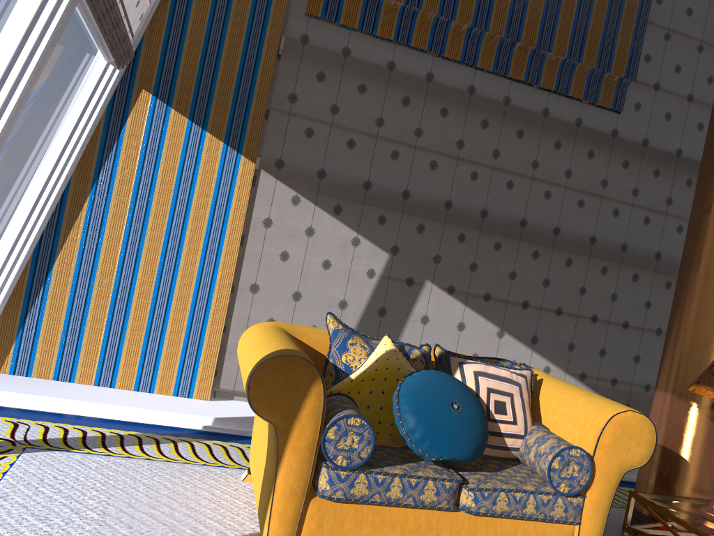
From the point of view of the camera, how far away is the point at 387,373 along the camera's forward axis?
2.82m

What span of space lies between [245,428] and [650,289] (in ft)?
11.7

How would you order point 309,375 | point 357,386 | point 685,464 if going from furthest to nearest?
point 685,464, point 357,386, point 309,375

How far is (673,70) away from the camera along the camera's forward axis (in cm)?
523

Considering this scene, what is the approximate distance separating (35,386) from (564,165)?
4.14m

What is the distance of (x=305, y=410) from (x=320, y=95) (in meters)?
2.76

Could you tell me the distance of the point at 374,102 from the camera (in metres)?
4.56

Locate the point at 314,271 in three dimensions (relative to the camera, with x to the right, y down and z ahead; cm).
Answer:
(-40, -2, 451)

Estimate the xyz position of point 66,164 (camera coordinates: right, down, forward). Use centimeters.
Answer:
(-192, -70, 392)

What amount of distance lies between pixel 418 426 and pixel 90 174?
111 inches

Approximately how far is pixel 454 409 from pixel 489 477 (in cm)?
36

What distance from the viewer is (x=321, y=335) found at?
3.23 m

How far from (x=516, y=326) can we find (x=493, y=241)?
0.71 meters

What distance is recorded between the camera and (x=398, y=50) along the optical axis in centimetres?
458

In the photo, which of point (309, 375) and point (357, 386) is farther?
point (357, 386)

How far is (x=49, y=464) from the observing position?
2.91 meters

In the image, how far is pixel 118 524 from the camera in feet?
8.09

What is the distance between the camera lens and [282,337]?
2.78 m

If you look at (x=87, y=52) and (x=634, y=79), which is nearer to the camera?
(x=634, y=79)

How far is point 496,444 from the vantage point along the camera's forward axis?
288cm

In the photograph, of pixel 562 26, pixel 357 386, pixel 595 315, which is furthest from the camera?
pixel 595 315

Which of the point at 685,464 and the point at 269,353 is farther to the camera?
the point at 685,464

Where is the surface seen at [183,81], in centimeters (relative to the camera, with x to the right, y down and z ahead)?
(-126, -130, 416)
